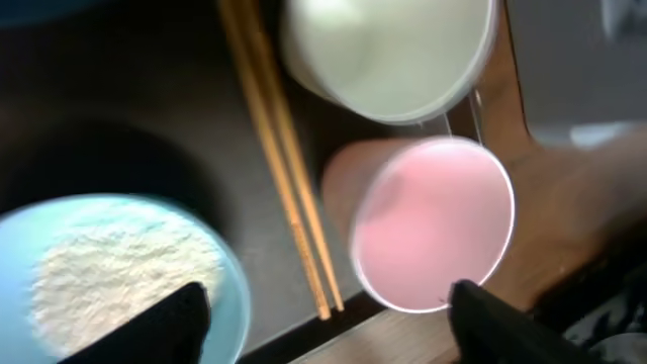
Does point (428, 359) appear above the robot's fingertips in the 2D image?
no

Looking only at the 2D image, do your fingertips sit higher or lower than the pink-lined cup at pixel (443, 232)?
lower

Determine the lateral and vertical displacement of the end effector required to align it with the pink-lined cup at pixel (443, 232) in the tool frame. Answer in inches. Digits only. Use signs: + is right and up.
[2.4, -0.9]

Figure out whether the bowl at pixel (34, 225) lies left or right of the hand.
left

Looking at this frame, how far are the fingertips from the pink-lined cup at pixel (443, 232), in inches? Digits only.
3.7

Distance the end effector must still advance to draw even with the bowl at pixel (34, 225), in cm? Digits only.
5.7

